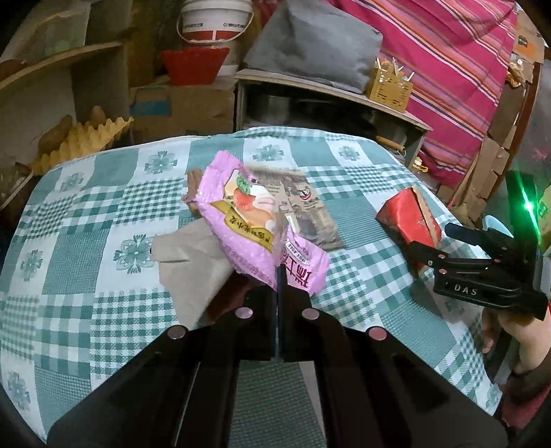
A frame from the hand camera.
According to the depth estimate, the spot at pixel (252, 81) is 58cm from the camera.
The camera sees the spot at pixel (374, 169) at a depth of 34cm.
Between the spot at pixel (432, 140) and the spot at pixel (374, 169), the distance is 114cm.
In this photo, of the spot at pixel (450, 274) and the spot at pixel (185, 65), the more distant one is the spot at pixel (185, 65).
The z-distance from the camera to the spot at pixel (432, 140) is 101cm.
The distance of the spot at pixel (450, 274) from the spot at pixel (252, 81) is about 70cm.
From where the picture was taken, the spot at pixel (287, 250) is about 14cm away.
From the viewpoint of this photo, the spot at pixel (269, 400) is 11cm away.
